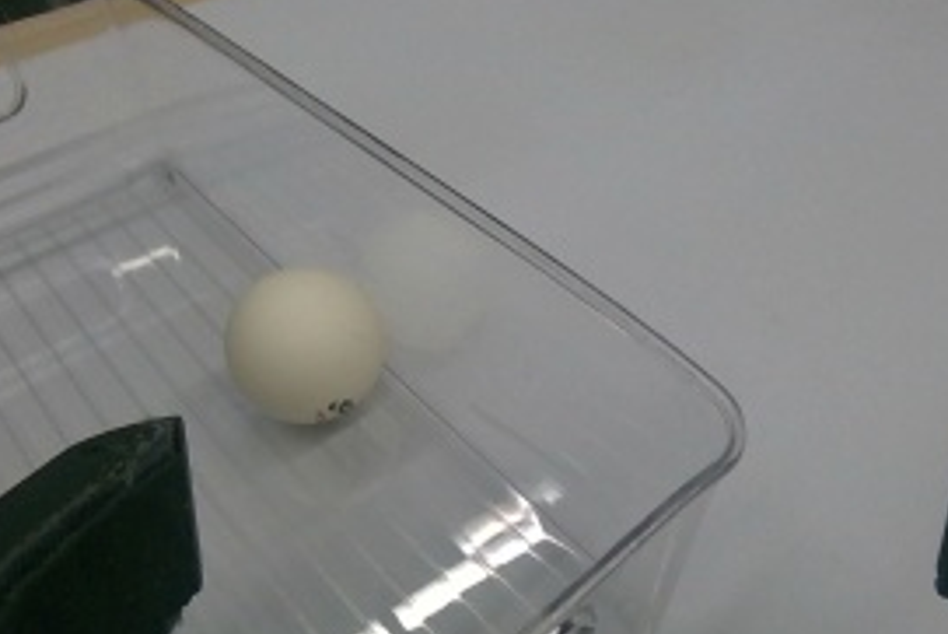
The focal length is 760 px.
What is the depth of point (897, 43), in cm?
35.4
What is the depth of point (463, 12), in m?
0.377
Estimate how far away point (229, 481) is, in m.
0.204
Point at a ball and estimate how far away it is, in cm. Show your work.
Pixel: (306, 345)
Opposite edges: (248, 287), (362, 401)
Apparent span = sqrt((362 - 248)^2 + (401 - 287)^2) = 161 px
Real span ≈ 4.2 cm
Depth = focal length * real span / apparent span = 760 * 4.2 / 161 = 19.8 cm
